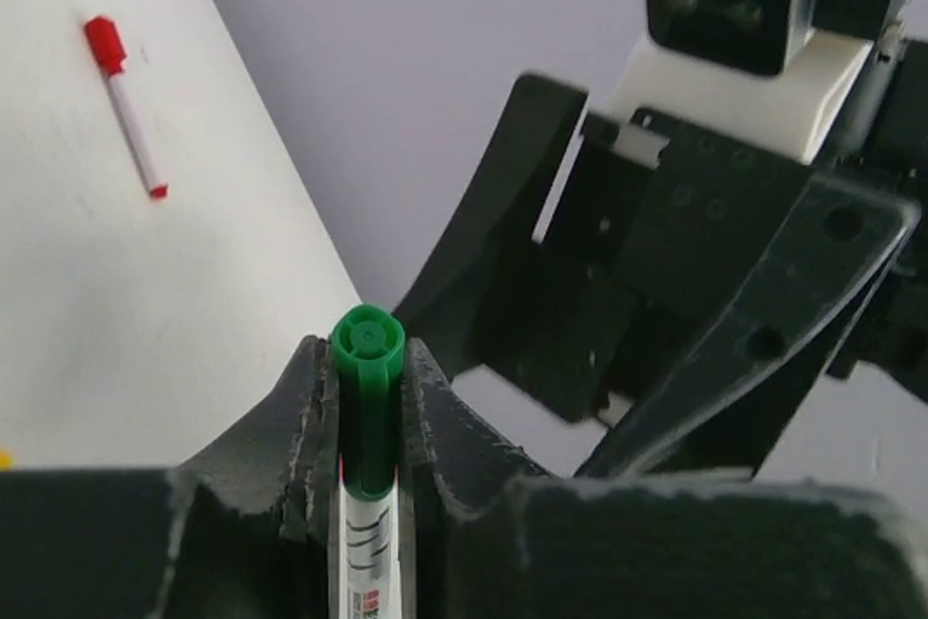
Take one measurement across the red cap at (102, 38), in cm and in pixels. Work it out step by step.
Real span ≈ 3.2 cm
Edges: (94, 18), (117, 72)
Span in pixels = √((117 - 94)² + (72 - 18)²) = 59 px
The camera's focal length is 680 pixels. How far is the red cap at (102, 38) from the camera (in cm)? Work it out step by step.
Distance from the camera = focal length × real span / span in pixels = 680 × 3.2 / 59 = 36.9 cm
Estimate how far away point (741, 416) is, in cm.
17.4
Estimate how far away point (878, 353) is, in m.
0.227
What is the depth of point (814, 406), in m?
0.566
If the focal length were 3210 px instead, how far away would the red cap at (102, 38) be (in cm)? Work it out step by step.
Distance from the camera = focal length × real span / span in pixels = 3210 × 3.2 / 59 = 174.1 cm
